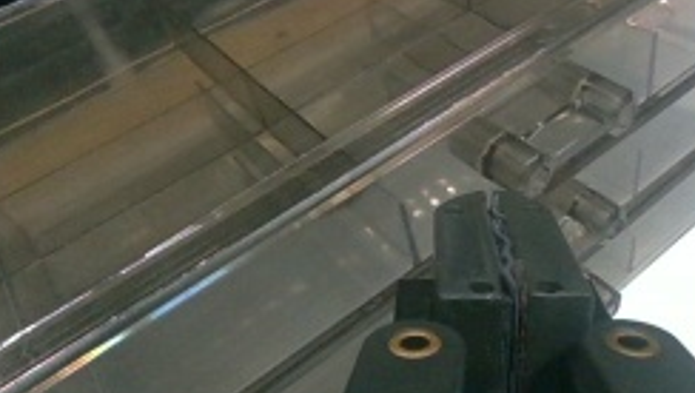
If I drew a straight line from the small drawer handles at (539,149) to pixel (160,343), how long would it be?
8.0 cm
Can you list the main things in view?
Clear plastic drawers, their handles, dark gripper jaws
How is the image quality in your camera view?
The picture is rather soft and grainy, with bright reflections on the shiny surfaces.
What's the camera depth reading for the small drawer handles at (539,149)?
12.5 cm
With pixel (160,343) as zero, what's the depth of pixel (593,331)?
-2.9 cm
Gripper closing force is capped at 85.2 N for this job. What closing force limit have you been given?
85.2 N
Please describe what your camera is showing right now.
Dark gripper jaws are held in front of a transparent plastic drawer unit with clear protruding handles.
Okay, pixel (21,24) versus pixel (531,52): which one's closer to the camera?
pixel (531,52)
